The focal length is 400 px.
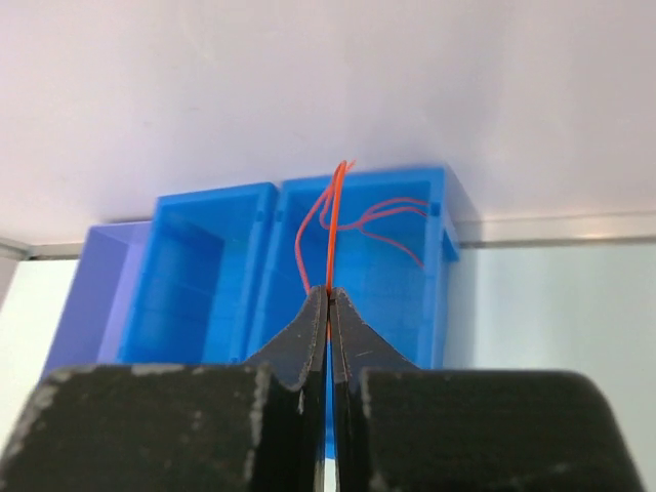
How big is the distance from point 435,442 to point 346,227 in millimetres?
394

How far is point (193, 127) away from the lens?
312mm

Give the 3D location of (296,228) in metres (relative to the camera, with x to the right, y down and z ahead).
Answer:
(-0.034, -0.020, 0.384)

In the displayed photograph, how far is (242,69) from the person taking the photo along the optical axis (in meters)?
0.246

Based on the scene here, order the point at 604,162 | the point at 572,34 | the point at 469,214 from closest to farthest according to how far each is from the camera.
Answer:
the point at 572,34, the point at 604,162, the point at 469,214

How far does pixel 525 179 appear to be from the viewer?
32.9 cm

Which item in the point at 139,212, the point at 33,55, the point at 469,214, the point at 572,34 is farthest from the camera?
the point at 139,212

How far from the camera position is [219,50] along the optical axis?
0.766 feet

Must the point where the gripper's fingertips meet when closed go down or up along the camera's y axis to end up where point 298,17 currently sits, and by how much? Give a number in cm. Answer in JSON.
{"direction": "up", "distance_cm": 13.7}

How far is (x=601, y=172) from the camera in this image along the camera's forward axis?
305 mm

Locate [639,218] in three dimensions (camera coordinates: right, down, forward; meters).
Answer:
(0.272, -0.027, 0.352)

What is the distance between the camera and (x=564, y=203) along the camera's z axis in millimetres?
356

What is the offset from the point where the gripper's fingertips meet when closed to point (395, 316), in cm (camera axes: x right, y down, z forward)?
(6.4, 5.1, 25.4)

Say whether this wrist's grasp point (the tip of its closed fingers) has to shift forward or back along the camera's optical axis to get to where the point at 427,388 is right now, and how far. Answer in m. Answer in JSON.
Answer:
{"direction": "back", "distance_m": 0.116}

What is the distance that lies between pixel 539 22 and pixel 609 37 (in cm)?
3.7

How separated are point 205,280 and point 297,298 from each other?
16.7 cm

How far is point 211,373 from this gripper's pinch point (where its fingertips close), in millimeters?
116

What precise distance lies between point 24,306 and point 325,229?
23.17 inches

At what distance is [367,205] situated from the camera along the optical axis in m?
0.374

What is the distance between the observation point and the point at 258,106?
0.278 m

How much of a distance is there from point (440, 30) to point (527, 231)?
241mm

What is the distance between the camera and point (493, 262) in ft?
1.262

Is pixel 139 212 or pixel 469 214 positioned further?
pixel 139 212

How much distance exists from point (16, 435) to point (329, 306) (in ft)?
0.293

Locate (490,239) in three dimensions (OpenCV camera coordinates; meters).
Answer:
(0.156, -0.009, 0.395)

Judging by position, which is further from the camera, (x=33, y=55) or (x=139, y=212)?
(x=139, y=212)

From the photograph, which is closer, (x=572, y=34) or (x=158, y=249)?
(x=572, y=34)
